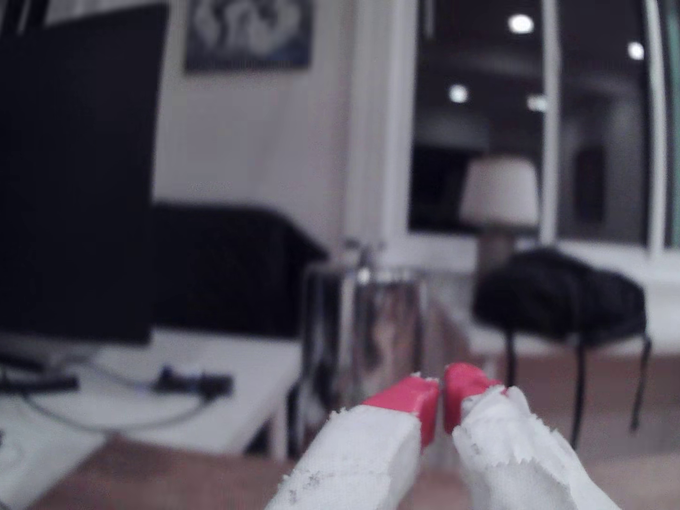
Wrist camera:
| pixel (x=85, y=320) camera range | 0.6 m. |
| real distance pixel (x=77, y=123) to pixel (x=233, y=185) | 1.1 m. |
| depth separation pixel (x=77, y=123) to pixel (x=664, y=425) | 1.0 m. |
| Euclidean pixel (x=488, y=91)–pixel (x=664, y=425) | 1.2 m. |
